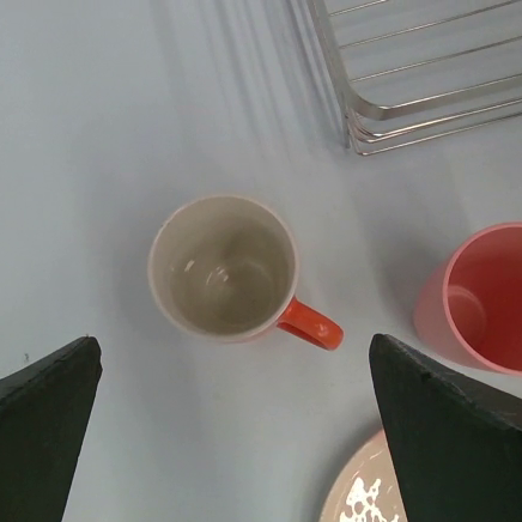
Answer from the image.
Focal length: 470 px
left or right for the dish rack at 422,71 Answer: Right.
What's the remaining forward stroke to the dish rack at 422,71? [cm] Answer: 28.1 centimeters.
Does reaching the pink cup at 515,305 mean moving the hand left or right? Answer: Right.
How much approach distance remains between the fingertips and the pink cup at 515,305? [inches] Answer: 3.9 inches.
